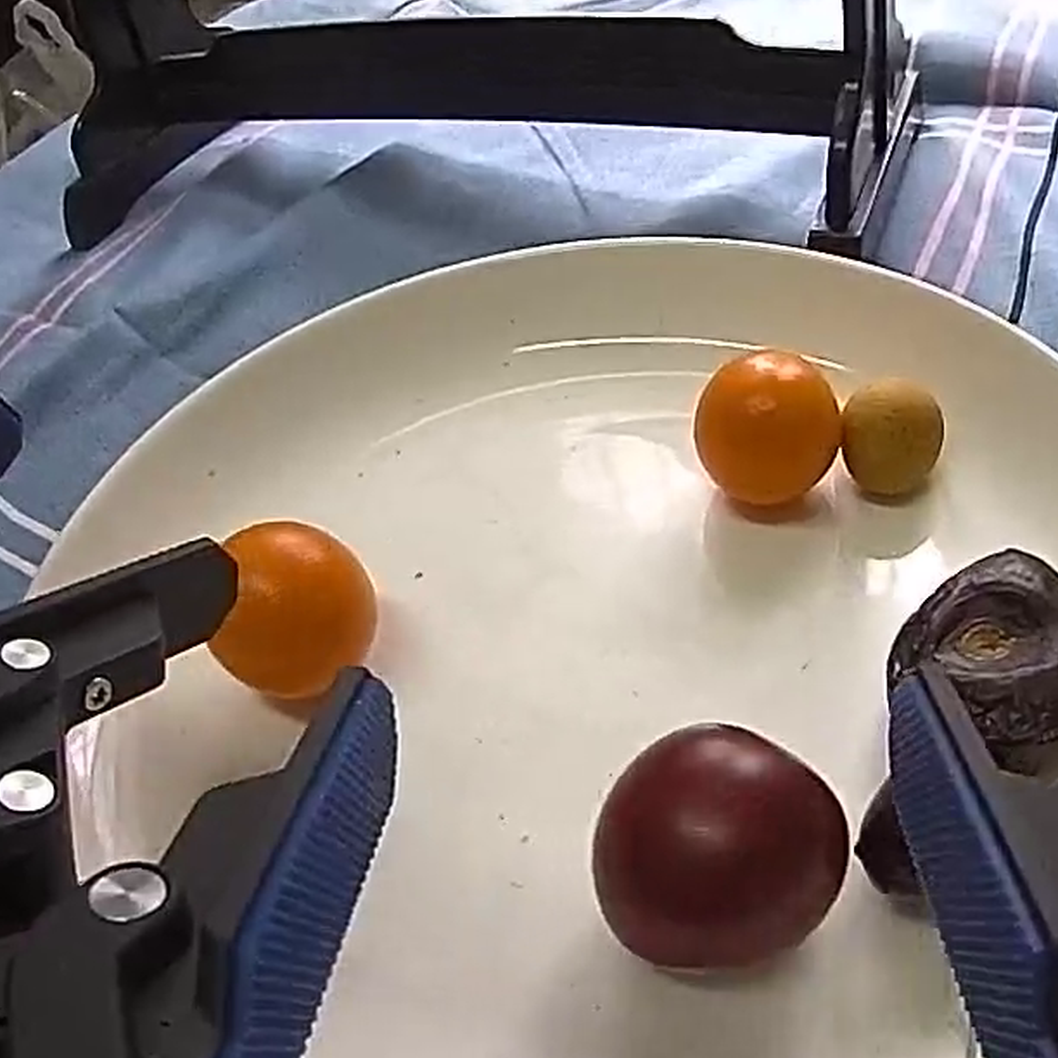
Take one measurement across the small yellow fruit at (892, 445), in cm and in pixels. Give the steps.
True span ≈ 2.9 cm
Opposite edges: (892, 379), (892, 503)
Span in the image = 503 − 379 = 124 px
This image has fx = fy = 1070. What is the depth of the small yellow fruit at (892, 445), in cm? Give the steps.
Depth = focal length × true span ÷ span in the image = 1070 × 2.9 ÷ 124 = 25.0 cm
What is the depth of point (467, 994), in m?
0.167
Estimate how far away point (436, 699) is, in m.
0.220
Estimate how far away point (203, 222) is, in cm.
40.1
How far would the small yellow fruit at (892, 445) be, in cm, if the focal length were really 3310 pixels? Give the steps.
Depth = focal length × true span ÷ span in the image = 3310 × 2.9 ÷ 124 = 77.4 cm
